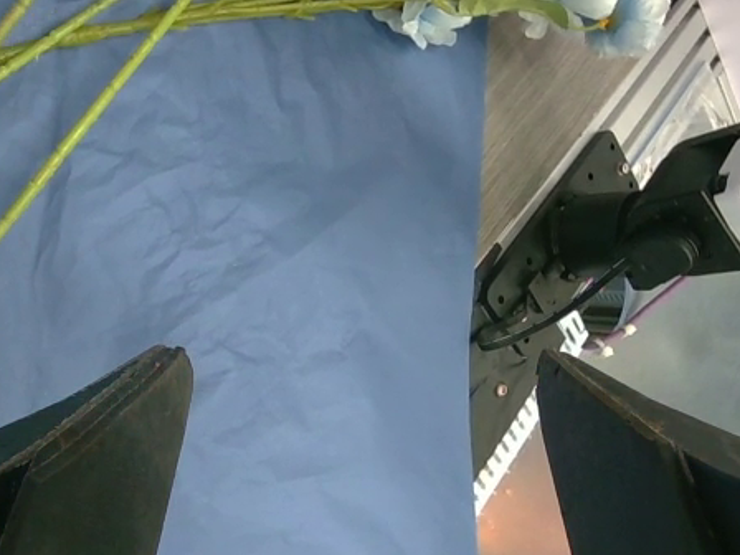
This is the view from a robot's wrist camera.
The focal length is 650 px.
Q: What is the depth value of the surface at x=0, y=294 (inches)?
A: The surface at x=0, y=294 appears at a camera distance of 11.0 in.
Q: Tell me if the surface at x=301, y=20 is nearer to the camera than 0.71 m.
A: yes
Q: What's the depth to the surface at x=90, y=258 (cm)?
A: The range from the camera to the surface at x=90, y=258 is 30.1 cm.
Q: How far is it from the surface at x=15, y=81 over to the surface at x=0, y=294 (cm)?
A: Straight-line distance, the surface at x=15, y=81 to the surface at x=0, y=294: 9.3 cm.
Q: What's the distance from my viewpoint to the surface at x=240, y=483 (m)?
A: The distance from the camera to the surface at x=240, y=483 is 0.339 m.
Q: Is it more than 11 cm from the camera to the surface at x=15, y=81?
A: yes
